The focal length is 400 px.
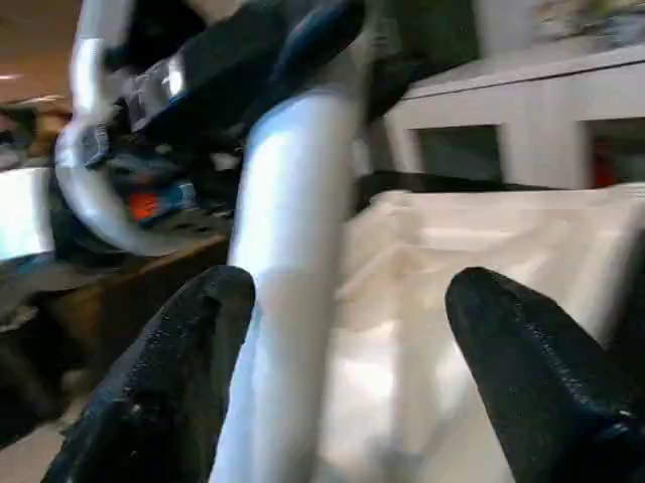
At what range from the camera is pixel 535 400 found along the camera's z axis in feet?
0.240

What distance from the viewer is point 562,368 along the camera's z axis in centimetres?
6.8

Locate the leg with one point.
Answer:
(286, 261)

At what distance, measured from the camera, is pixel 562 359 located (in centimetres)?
6.9

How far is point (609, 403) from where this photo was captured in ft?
0.198

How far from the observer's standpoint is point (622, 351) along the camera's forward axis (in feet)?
1.080
